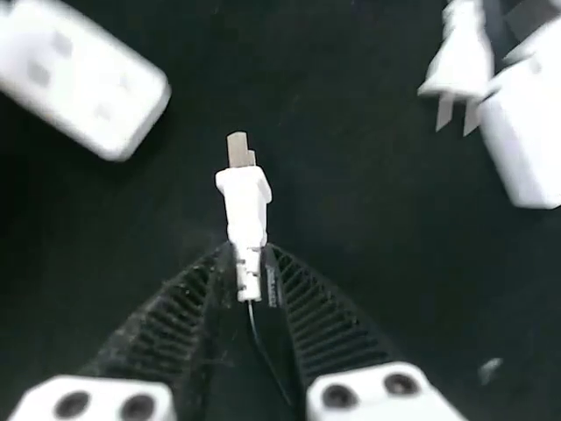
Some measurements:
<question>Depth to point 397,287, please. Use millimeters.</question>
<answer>167</answer>
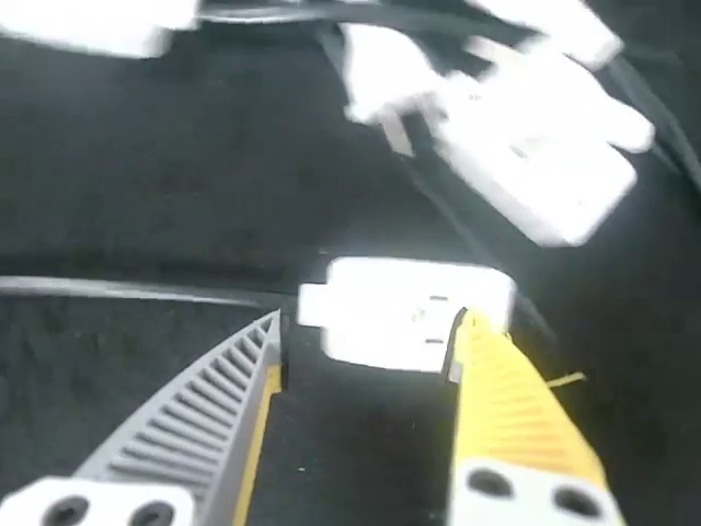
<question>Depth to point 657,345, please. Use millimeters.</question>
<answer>163</answer>
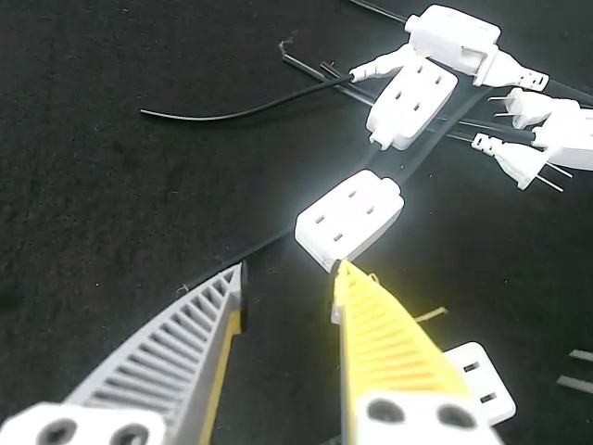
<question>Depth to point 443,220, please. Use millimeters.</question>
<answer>217</answer>
